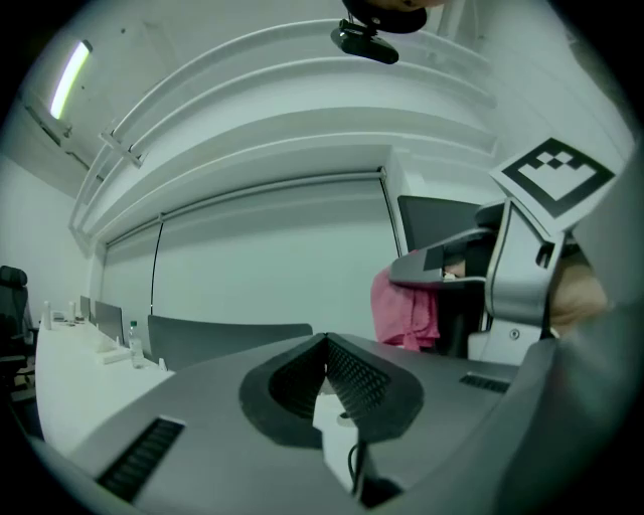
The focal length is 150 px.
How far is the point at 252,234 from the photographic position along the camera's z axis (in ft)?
2.62

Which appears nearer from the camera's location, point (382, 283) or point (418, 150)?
point (382, 283)

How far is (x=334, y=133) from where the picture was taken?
0.73 meters

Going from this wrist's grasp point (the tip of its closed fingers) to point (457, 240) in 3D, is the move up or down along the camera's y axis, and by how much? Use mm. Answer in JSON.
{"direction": "up", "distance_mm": 66}

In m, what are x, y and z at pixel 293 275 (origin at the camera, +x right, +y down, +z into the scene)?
(-0.143, 0.090, 0.733)

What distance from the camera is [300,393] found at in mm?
72

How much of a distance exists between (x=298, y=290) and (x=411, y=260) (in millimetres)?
631

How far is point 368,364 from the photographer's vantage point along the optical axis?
0.209 feet

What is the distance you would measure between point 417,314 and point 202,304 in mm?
998

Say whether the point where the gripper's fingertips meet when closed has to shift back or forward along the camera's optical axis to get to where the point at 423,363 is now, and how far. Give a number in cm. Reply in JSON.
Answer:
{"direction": "back", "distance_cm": 5.1}

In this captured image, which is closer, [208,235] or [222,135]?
[222,135]

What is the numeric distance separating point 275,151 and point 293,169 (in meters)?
0.14

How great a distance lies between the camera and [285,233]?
2.581ft

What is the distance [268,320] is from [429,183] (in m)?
1.06

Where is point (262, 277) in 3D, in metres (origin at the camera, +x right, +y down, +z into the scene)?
(-0.307, 0.104, 0.739)

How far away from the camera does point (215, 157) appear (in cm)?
72.9

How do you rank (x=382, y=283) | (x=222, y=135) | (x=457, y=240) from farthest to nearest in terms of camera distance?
1. (x=222, y=135)
2. (x=382, y=283)
3. (x=457, y=240)

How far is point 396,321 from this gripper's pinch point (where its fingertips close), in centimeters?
8.0

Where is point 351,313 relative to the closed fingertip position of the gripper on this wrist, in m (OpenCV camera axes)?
(0.127, 0.210, 0.564)

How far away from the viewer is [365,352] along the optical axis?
0.08 metres

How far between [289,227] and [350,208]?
34.8cm

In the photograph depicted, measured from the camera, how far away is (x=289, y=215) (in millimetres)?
811

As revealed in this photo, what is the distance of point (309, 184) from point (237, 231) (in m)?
0.50

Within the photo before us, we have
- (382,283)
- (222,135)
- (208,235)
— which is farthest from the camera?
(208,235)

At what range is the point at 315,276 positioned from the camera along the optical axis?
2.380ft

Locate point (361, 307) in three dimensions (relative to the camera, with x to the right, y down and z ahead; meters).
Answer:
(0.183, 0.236, 0.678)

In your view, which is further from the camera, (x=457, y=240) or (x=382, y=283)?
(x=382, y=283)
